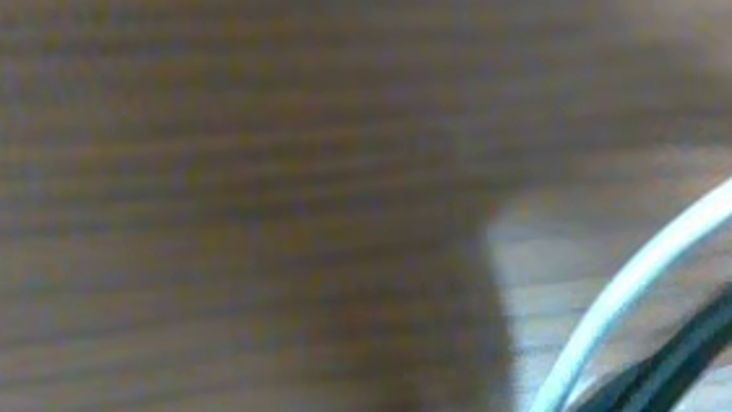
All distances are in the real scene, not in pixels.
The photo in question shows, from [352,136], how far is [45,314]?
0.038 meters

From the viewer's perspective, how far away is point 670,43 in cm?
9.8

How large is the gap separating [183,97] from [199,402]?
35 mm

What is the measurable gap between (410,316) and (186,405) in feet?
0.091

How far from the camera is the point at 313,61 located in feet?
0.308

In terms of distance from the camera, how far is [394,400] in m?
0.104

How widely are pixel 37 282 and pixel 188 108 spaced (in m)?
0.025

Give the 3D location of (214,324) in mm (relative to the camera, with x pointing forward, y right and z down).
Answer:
(99, -17, 14)

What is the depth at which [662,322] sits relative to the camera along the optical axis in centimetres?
10.6

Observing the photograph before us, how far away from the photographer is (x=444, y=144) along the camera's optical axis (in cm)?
9.8

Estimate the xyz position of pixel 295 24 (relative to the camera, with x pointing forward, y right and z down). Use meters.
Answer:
(0.093, -0.007, -0.019)

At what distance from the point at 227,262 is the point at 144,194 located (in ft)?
0.037

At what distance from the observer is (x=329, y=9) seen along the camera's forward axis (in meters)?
0.093

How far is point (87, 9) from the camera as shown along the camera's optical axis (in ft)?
0.295

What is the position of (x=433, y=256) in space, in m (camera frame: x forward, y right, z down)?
(0.101, 0.008, 0.006)

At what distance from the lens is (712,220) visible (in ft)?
0.340

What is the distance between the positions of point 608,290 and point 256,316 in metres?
0.043

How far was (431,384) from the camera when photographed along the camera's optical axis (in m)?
0.105
